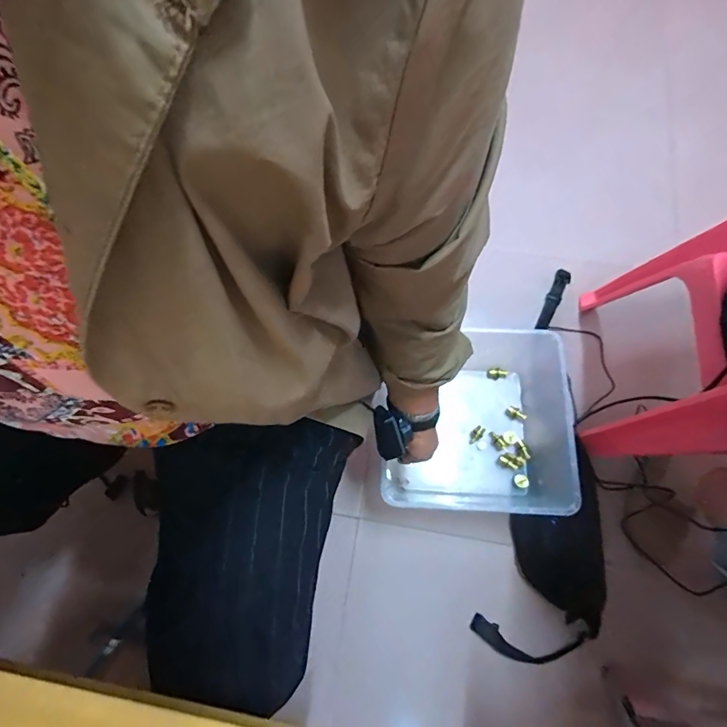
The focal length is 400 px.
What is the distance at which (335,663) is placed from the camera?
2.212 ft

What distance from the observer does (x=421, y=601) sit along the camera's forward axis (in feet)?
2.387

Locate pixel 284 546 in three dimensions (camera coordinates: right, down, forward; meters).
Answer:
(-0.068, 0.159, 0.351)

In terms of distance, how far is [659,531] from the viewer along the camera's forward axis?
0.628 metres

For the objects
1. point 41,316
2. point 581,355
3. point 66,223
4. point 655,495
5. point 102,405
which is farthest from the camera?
point 581,355

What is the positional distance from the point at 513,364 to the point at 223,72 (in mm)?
797

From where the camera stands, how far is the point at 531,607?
69.3 centimetres

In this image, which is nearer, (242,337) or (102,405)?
(242,337)

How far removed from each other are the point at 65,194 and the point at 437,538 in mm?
781

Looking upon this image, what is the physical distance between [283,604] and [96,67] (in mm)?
370

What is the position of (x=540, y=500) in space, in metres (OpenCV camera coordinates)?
(0.312, 0.240, 0.712)

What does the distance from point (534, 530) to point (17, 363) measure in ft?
2.547

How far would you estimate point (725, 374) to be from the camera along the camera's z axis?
1.520ft

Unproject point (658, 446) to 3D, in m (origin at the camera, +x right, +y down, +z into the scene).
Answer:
(0.427, 0.120, 0.586)

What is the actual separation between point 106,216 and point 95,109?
26mm

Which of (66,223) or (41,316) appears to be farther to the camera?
(41,316)

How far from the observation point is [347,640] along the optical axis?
0.698 m

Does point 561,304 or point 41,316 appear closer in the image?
point 41,316

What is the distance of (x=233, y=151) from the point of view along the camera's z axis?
11.5 cm

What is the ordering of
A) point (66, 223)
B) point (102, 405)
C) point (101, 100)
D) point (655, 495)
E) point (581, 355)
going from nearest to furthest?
1. point (101, 100)
2. point (66, 223)
3. point (102, 405)
4. point (655, 495)
5. point (581, 355)

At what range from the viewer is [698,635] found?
73.9 centimetres

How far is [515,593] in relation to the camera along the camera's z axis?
0.704 metres

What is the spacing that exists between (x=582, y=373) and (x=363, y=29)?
0.856 m
